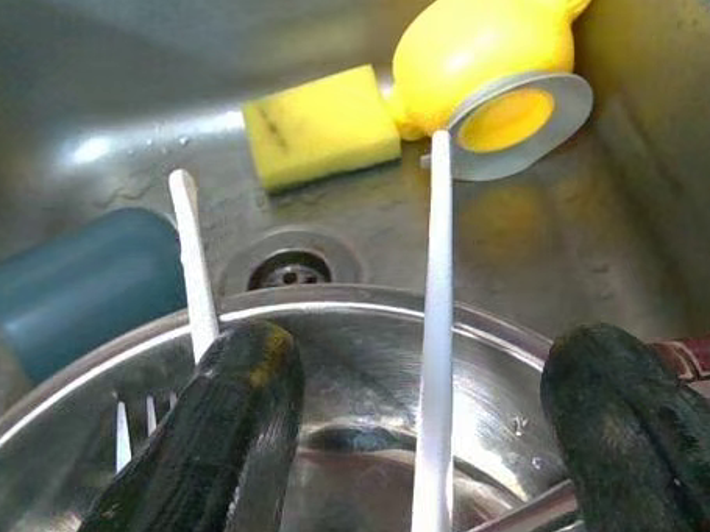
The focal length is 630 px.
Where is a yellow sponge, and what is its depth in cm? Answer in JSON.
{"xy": [328, 125], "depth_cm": 40.0}
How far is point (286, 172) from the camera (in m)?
0.396
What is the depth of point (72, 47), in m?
0.385
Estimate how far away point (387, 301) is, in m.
0.137
